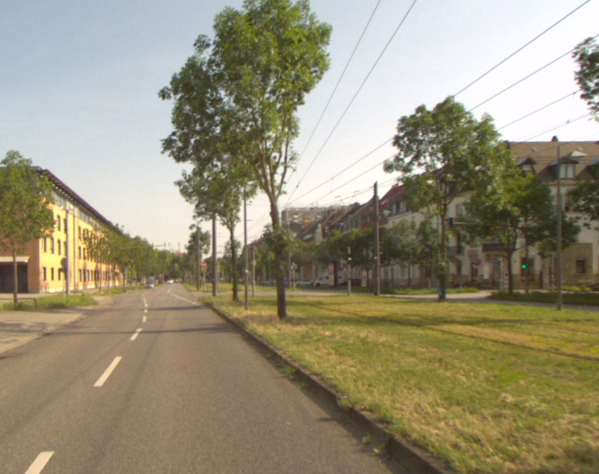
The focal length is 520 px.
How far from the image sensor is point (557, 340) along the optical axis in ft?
42.3

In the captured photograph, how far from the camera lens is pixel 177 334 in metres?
14.7

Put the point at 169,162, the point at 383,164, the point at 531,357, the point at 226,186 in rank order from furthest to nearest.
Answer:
the point at 383,164 > the point at 226,186 > the point at 169,162 > the point at 531,357

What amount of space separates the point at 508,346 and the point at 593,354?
4.44ft

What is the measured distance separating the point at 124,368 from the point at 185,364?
1.17 meters

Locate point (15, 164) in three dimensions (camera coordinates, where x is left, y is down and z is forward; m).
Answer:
(15.13, -4.00, 25.12)

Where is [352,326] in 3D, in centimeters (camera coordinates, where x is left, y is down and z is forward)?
(-127, 252, 1505)

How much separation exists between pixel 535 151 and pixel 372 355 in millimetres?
64680

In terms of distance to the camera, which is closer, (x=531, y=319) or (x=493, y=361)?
(x=493, y=361)

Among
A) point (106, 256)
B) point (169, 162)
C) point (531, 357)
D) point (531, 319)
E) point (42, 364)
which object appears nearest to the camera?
point (42, 364)

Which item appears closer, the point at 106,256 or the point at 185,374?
the point at 185,374

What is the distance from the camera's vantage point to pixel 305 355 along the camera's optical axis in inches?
373

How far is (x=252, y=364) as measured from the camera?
31.7 ft

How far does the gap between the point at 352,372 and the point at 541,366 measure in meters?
3.06

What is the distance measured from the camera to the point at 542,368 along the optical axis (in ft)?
28.5

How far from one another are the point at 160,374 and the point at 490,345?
22.6 feet

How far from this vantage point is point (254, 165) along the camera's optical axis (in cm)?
1642

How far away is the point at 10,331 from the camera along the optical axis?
15224 millimetres

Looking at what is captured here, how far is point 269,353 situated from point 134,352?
11.0ft

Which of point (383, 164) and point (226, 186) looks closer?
point (226, 186)

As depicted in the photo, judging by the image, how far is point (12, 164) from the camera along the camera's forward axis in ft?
80.9

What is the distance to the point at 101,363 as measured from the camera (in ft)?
32.1

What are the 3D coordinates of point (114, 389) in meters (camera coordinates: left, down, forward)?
(2.88, 2.34, 7.42)
